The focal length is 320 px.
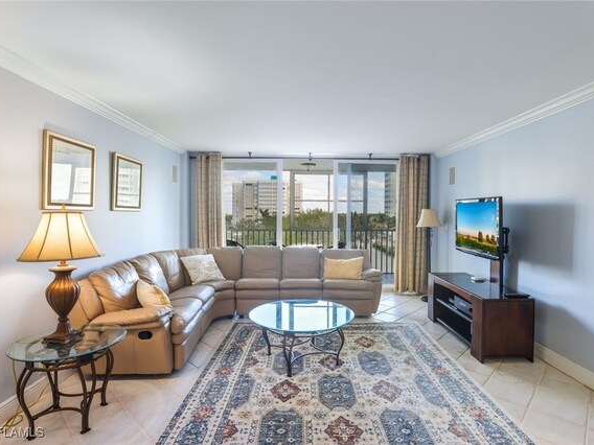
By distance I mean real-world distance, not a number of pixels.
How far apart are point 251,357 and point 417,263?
349 centimetres

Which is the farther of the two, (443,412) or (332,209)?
(332,209)

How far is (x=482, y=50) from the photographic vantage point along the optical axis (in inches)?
75.7

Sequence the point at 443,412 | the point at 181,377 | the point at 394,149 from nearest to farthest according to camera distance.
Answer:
the point at 443,412 → the point at 181,377 → the point at 394,149

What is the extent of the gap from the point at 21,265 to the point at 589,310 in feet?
14.2

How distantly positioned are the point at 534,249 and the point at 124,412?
3.79 metres

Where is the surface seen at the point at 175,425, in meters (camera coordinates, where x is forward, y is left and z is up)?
(2.08, 0.79, -1.32)

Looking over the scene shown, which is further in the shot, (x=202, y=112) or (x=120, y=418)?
(x=202, y=112)

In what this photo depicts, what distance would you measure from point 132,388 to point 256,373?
0.98 m

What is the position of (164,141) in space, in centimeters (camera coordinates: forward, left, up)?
(463, 190, 117)

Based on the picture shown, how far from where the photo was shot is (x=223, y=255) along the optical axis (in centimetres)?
469

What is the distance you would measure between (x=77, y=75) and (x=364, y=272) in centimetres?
369

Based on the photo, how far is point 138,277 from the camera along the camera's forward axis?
3327 millimetres

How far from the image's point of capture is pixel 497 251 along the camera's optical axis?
3.17 m

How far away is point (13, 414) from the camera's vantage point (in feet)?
7.24

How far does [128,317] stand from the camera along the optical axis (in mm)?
2592

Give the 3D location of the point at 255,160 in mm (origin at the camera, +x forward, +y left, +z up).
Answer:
(5615, 721, 1096)

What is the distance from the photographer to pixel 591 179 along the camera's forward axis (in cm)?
249

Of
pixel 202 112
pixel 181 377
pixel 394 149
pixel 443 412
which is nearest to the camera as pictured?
pixel 443 412

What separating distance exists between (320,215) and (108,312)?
12.9 ft

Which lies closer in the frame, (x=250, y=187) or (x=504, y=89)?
(x=504, y=89)

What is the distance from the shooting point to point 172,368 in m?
2.75

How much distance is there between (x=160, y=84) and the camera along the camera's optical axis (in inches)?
100
